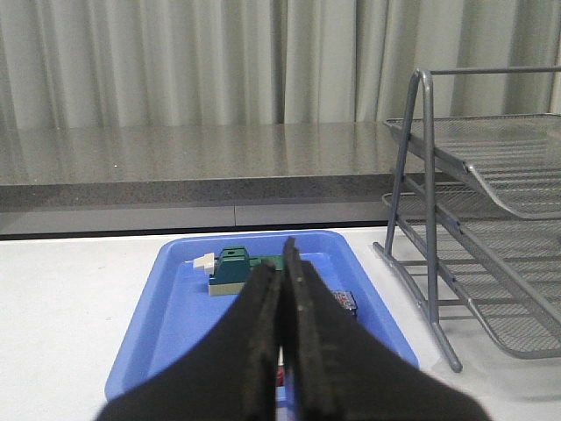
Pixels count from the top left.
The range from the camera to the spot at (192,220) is 73.7 centimeters.
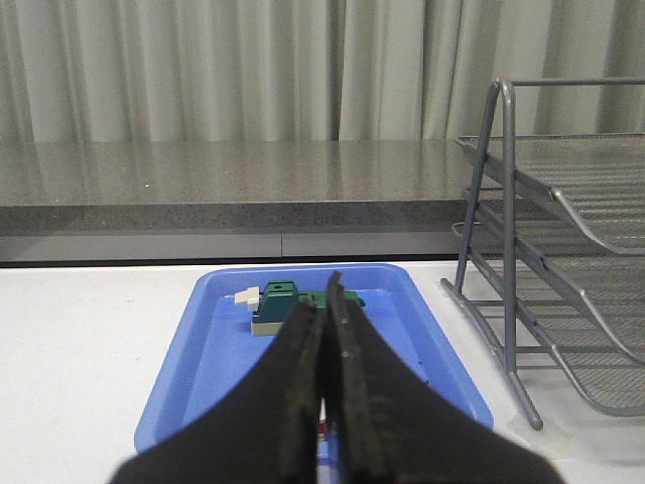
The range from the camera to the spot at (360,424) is 7.1 centimeters.
